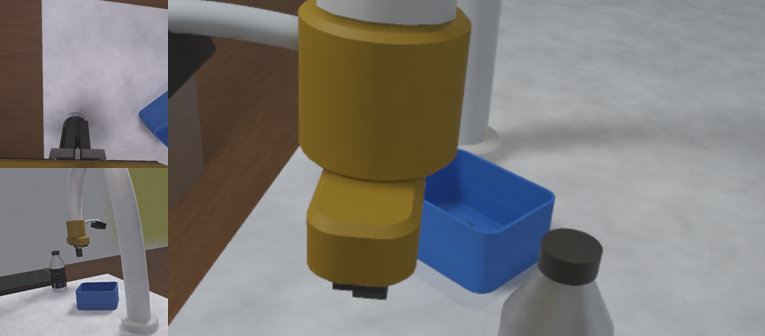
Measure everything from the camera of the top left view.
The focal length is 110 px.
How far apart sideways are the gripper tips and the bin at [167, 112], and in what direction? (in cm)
17.2 right

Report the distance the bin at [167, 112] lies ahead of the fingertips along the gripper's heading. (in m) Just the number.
0.074

